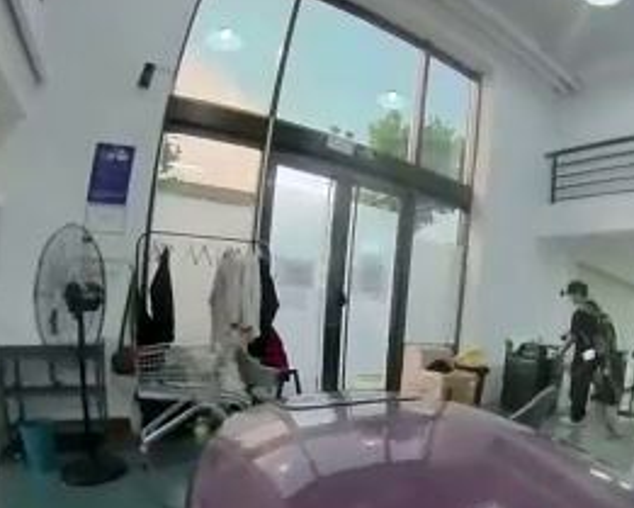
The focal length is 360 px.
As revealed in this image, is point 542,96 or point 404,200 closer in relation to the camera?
point 404,200

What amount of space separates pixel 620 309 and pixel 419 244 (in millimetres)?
4692

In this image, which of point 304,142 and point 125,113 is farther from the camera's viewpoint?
point 304,142

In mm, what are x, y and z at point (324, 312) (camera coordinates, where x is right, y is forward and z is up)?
(62, 3753, -582)

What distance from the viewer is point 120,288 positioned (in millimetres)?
2789

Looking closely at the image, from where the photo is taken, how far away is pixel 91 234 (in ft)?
8.981

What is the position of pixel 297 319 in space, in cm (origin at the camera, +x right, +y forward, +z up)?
(-20.3, 365.4, -63.3)

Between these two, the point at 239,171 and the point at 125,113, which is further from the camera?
the point at 239,171

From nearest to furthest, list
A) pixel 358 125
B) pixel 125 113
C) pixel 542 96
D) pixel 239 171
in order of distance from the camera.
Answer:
1. pixel 125 113
2. pixel 239 171
3. pixel 358 125
4. pixel 542 96

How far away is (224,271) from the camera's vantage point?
2999mm

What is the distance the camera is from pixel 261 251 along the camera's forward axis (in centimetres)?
351.5

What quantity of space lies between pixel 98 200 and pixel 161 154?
26.76 inches

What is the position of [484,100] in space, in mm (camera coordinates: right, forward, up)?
(2103, 4667, 2175)

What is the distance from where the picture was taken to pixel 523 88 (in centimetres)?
471.1

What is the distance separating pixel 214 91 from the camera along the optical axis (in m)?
3.477

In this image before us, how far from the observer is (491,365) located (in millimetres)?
4200

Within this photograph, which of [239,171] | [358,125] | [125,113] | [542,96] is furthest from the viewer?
[542,96]

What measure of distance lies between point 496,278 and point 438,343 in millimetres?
1153

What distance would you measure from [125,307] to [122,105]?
5.105 ft

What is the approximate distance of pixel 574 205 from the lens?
430.4 cm

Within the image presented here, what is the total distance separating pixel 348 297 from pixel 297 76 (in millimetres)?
2314

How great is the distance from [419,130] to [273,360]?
3.166 metres

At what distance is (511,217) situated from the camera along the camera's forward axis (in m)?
4.498
